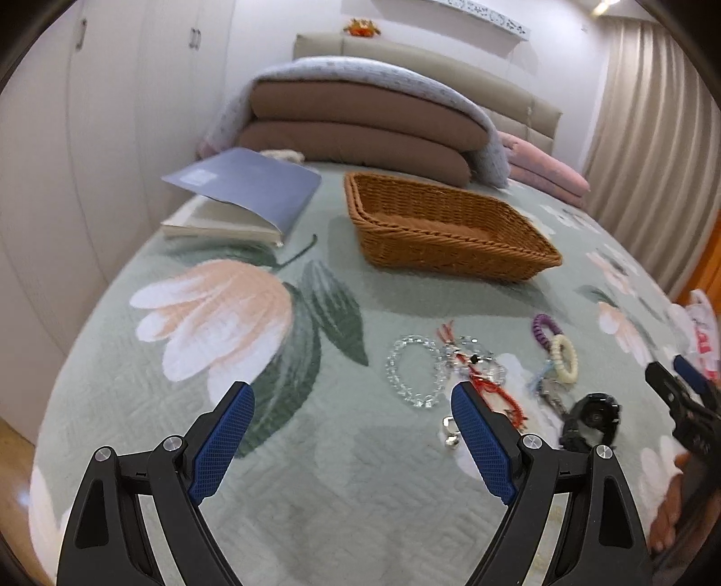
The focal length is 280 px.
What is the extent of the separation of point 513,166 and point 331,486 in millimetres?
1519

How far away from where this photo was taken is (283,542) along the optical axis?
0.112 metres

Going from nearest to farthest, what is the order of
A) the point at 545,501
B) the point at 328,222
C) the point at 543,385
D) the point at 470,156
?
the point at 545,501 < the point at 543,385 < the point at 328,222 < the point at 470,156

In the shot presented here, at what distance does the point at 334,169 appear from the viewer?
0.588m

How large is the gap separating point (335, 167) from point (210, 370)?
56.7 cm

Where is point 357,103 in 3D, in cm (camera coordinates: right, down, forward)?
(0.6, -49.1, 53.4)

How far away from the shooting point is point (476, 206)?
416 mm

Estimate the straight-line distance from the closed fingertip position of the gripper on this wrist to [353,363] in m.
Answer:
0.084

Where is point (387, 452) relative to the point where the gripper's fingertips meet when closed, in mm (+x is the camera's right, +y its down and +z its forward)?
(22, 59, 34)

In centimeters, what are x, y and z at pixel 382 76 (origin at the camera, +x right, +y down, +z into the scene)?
(6.7, -56.1, 49.9)

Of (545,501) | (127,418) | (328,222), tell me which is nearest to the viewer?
(545,501)

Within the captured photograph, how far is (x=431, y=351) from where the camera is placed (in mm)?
233

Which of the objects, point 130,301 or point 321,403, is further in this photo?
point 130,301

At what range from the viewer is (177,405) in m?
0.159

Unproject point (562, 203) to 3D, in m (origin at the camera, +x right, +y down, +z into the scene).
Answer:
(1.120, -0.570, 1.113)

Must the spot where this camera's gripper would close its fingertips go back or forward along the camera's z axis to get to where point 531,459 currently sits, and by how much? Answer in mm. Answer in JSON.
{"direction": "back", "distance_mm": 71}

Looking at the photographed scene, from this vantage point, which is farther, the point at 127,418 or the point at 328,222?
the point at 328,222

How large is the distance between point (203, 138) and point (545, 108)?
237.8 centimetres

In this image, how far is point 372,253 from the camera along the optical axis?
30.0 centimetres

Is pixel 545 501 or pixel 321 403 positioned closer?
pixel 545 501

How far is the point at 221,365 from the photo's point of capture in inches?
7.52

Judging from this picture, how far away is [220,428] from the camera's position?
77 millimetres

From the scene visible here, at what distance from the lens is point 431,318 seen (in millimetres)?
265

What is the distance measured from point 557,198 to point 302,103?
4.620 ft

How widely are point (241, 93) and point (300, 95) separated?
0.150m

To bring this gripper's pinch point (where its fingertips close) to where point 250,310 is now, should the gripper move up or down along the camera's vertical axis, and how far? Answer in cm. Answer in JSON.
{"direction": "up", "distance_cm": 3.3}

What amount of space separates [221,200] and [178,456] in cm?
30.1
